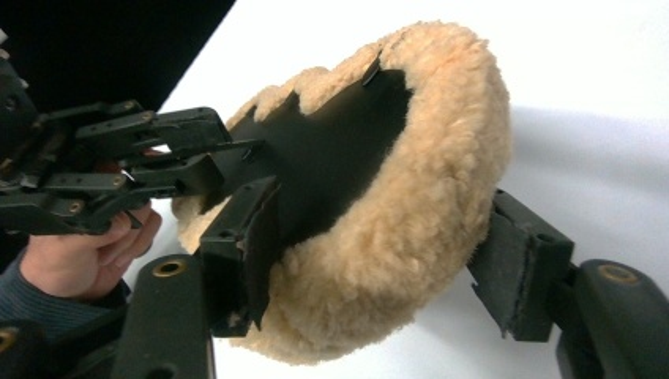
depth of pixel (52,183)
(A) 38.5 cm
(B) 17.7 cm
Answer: B
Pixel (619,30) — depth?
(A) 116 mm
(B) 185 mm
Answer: B
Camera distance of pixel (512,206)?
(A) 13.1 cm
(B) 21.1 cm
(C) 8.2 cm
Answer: C
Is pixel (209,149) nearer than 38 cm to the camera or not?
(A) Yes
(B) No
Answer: A
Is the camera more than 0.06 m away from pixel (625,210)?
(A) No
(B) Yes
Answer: B
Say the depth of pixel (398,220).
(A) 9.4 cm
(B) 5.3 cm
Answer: A
